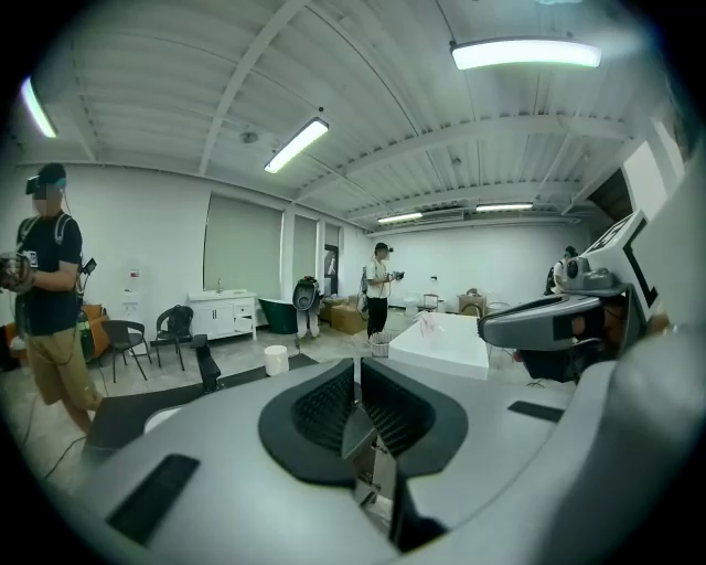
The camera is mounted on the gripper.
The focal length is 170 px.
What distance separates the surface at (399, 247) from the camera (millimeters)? About 5365 millimeters.
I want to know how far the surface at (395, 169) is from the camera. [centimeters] About 251.6 centimeters.
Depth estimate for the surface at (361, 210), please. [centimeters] About 436.6 centimeters.
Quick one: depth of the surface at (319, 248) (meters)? About 4.326 meters.
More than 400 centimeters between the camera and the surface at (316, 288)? No.
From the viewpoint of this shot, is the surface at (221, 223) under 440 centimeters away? Yes.
